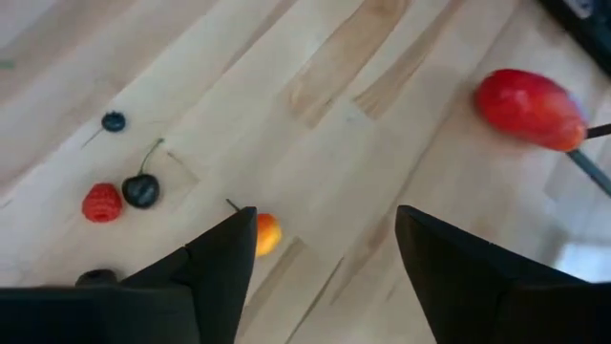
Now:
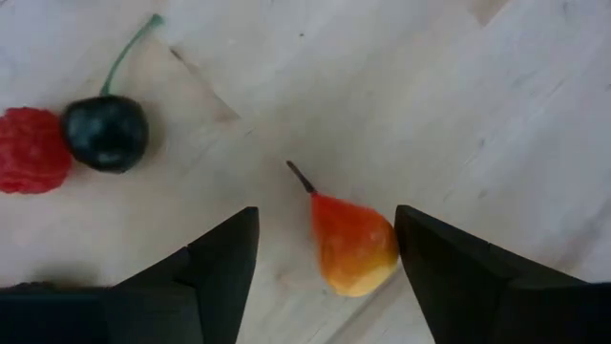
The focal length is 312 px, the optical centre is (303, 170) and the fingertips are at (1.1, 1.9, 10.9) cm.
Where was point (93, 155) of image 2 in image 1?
[137, 200]
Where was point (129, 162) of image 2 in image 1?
[151, 203]
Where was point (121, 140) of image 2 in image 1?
[149, 193]
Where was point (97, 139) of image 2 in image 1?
[139, 193]
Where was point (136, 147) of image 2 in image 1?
[155, 196]
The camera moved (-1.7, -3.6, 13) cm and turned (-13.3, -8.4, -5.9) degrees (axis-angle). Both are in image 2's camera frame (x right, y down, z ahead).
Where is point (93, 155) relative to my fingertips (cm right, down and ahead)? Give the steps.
In image 1: (137, 200)
Lens distortion: small
Corrected for the turn = (137, 200) rotated by (13.3, 8.4, 5.9) degrees = (192, 113)
Shift in x = 192 - 93 = 99 px
Pixels from centre = 192 - 303 = -111 px
Depth = (focal length × move right - pixels from centre × move ahead) / shift = (312 × (-1.7) - (-111) × 13) / 99 = (-530.4 - (-1443)) / 99 = 912.6 / 99 = 9.2 cm
Right of the camera = (x - centre x) × depth / focal length = (93 - 303) × 9.2 / 312 = -6.2 cm
Down from the camera = (y - centre y) × depth / focal length = (155 - 170) × 9.2 / 312 = -0.4 cm
From the fingertips = (right, down, depth) - fingertips = (-6.2, -0.4, 9.2) - (1.1, 1.9, 10.9) = (-7.3, -2.3, -1.7) cm
Between the fingers? no
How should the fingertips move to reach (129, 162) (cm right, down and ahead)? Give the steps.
In image 1: (151, 203)
Lens distortion: small
Corrected for the turn = (151, 203) rotated by (13.3, 8.4, 5.9) degrees = (205, 118)
Shift in x = 205 - 129 = 76 px
Pixels from centre = 205 - 303 = -98 px
Depth = (focal length × move right - pixels from centre × move ahead) / shift = (312 × (-1.7) - (-98) × 13) / 76 = (-530.4 - (-1274)) / 76 = 743.6 / 76 = 9.8 cm
Right of the camera = (x - centre x) × depth / focal length = (129 - 303) × 9.8 / 312 = -5.5 cm
Down from the camera = (y - centre y) × depth / focal length = (162 - 170) × 9.8 / 312 = -0.3 cm
From the fingertips = (right, down, depth) - fingertips = (-5.5, -0.3, 9.8) - (1.1, 1.9, 10.9) = (-6.6, -2.2, -1.1) cm
Between the fingers? no
